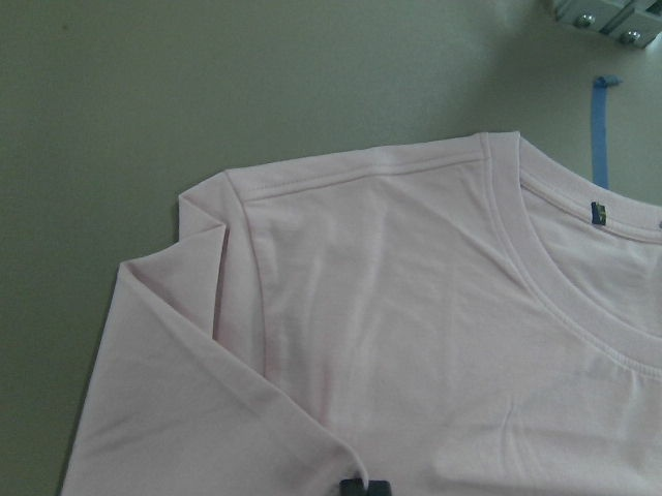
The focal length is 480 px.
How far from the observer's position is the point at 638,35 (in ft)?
0.936

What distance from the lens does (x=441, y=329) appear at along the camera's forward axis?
21.6 centimetres

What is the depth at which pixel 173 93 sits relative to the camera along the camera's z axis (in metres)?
0.216

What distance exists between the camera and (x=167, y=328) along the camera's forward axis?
18.9 centimetres

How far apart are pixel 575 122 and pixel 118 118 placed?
0.238 meters

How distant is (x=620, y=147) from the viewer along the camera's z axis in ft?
0.899

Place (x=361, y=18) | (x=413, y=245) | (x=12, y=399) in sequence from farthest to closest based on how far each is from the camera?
(x=361, y=18)
(x=413, y=245)
(x=12, y=399)

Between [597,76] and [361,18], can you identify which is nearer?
[361,18]

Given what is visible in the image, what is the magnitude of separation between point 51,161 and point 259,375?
12.1cm

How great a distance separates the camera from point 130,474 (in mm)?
172

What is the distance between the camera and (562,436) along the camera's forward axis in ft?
0.711

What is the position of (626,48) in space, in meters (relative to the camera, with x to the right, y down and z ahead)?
(0.182, -0.126, 0.296)

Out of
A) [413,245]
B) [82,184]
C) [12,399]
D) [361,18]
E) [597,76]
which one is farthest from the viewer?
[597,76]

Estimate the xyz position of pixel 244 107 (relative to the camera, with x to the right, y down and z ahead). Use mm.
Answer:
(-40, -66, 223)

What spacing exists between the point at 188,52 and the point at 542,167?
0.188m

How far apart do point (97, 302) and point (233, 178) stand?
0.075m

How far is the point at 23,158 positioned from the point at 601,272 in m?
0.273

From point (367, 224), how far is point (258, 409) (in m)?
0.094

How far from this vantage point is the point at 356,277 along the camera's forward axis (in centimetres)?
21.3

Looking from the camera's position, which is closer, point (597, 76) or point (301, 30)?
point (301, 30)

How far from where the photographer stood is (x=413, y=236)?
0.226 metres

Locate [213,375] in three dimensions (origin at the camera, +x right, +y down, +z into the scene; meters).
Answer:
(-0.045, 0.048, 0.185)

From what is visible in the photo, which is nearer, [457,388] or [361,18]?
[457,388]
